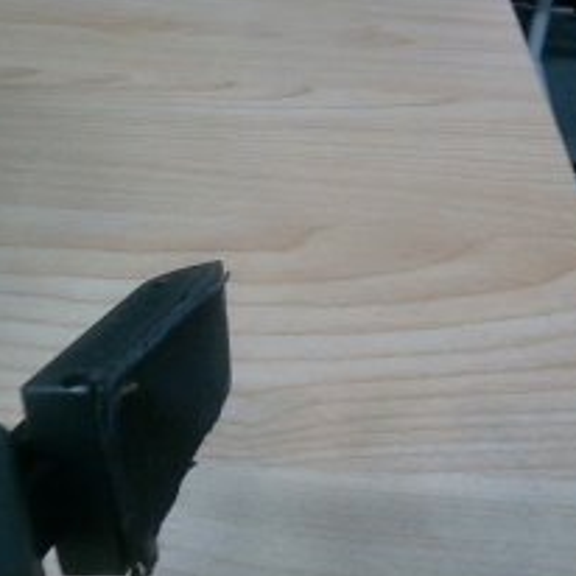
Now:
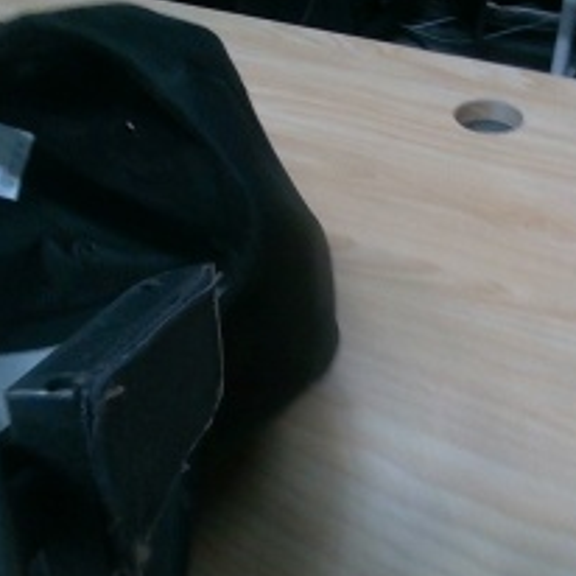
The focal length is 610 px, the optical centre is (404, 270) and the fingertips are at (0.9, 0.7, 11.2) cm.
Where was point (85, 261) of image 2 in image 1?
out of view
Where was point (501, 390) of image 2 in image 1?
[114, 152]
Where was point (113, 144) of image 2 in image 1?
out of view
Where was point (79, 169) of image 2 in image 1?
out of view
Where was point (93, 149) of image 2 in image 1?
out of view
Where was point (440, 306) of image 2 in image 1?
[38, 99]
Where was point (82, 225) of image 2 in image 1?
out of view
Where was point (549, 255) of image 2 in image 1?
[179, 47]
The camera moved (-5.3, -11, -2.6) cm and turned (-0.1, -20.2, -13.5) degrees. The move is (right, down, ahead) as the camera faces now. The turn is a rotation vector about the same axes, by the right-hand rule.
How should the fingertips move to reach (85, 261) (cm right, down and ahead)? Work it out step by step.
In image 1: out of view, so can't triangulate
Depth by eye ≈ 26.8 cm
Right of the camera = (x - centre x) * depth / focal length = (85 - 404) * 26.8 / 610 = -14.0 cm
Down from the camera = (y - centre y) * depth / focal length = (261 - 270) * 26.8 / 610 = -0.4 cm
From the fingertips = (right, down, depth) - fingertips = (-14.0, -0.4, 26.8) - (0.9, 0.7, 11.2) = (-14.9, -1.1, 15.6) cm
If I closed now, would that point be between the fingertips? no
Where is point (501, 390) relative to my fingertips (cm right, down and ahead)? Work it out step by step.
In image 1: (114, 152)
Lens distortion: small
Without the rotation = (114, 152) rotated by (0.1, 20.2, 13.5) degrees = (378, 126)
Shift in y = 126 - 390 = -264 px
Pixels from centre = 126 - 270 = -144 px
Depth = (focal length * move down - pixels from centre * move ahead) / shift = (610 * (-11) - (-144) * (-2.6)) / (-264) = (-6710 - 374.4) / (-264) = -7084.4 / (-264) = 26.8 cm
Right of the camera = (x - centre x) * depth / focal length = (501 - 404) * 26.8 / 610 = 4.3 cm
Down from the camera = (y - centre y) * depth / focal length = (390 - 270) * 26.8 / 610 = 5.3 cm
From the fingertips = (right, down, depth) - fingertips = (4.3, 5.3, 26.8) - (0.9, 0.7, 11.2) = (3.4, 4.6, 15.6) cm
If I closed now, would that point be between the fingertips? no
